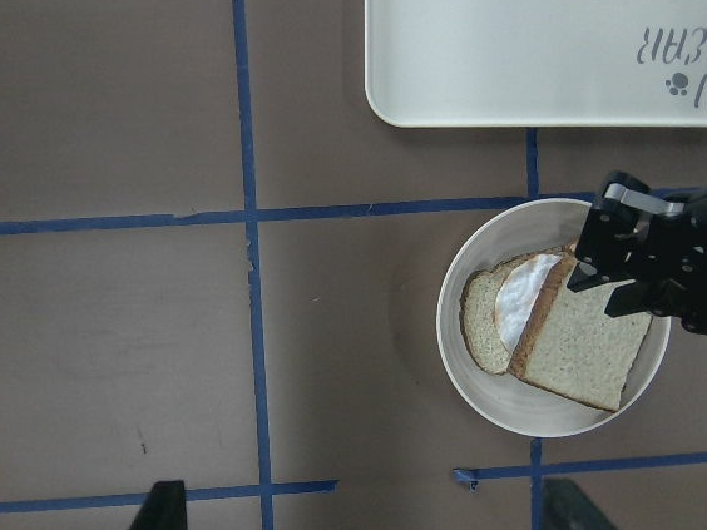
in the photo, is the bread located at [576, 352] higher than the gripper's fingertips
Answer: yes
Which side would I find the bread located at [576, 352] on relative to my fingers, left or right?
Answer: right
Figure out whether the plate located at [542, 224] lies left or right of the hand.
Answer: right
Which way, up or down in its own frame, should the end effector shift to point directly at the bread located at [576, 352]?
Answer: down
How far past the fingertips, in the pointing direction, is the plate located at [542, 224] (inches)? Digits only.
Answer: 13.4
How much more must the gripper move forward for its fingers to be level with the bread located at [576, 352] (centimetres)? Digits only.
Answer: 30.4
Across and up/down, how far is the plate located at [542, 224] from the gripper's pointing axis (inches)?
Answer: 7.0 to the right, 2.8 up
